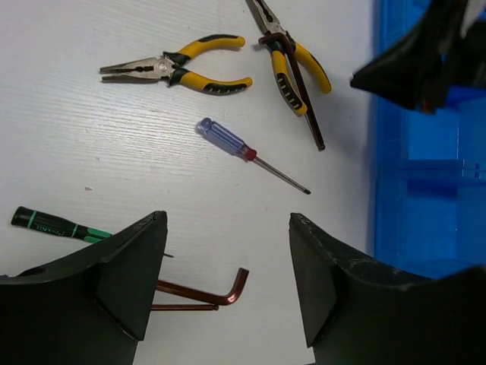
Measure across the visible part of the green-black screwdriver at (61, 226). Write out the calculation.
Physical size ≈ 1.6 cm
Endpoints: (59, 236), (64, 218)
Size in pixels = √((64 - 59)² + (236 - 218)²) = 19 px
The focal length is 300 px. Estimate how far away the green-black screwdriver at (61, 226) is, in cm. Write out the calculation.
Distance from the camera = focal length · physical size / size in pixels = 300 · 1.6 / 19 = 25.3 cm
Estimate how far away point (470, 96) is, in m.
0.498
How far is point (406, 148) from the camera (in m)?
0.397
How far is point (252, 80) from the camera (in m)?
0.349
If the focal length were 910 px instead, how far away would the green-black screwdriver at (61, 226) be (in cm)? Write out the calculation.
Distance from the camera = focal length · physical size / size in pixels = 910 · 1.6 / 19 = 76.6 cm
